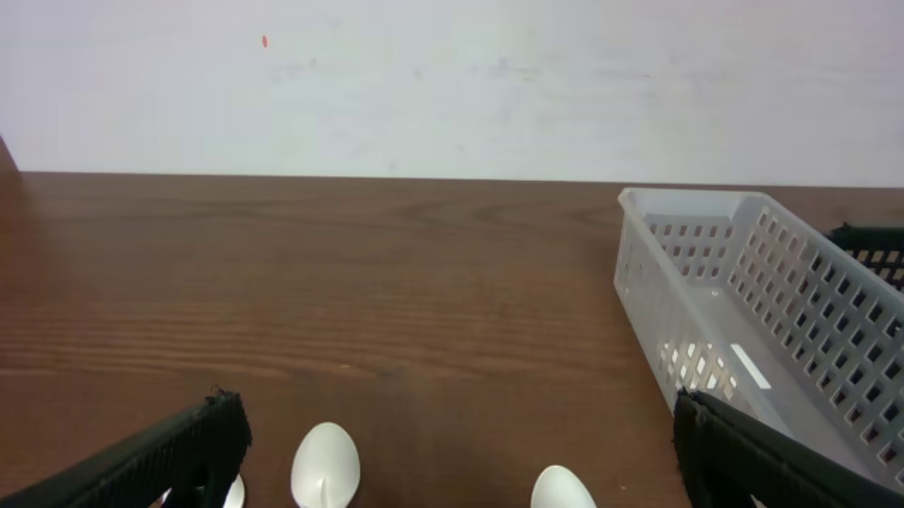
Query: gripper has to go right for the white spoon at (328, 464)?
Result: No.
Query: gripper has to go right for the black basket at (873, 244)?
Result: Yes.
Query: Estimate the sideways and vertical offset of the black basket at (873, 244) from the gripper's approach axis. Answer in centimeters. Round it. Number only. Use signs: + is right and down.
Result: [32, 7]
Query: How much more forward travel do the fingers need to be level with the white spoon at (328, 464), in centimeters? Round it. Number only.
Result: 11
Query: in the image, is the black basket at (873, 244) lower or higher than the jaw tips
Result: Higher.
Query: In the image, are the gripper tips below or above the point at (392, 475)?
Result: Above.
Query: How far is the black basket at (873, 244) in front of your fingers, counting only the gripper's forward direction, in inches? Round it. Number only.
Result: 10
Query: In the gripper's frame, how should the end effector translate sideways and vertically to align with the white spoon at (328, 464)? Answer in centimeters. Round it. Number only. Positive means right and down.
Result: [-7, 15]
